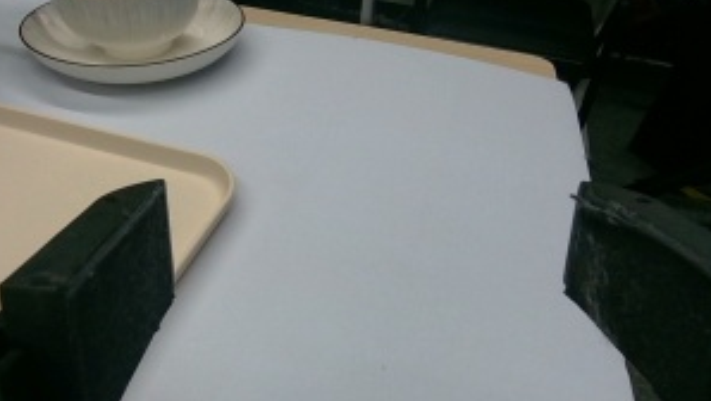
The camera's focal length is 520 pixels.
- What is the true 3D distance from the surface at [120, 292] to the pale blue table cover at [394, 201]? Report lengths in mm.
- about 249 millimetres
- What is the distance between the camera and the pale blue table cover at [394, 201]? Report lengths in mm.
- about 318 millimetres
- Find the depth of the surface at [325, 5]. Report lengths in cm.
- about 208.1 centimetres
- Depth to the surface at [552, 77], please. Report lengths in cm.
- about 51.9 centimetres
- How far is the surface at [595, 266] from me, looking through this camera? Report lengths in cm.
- about 9.2 centimetres
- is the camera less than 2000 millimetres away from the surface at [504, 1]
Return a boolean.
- true
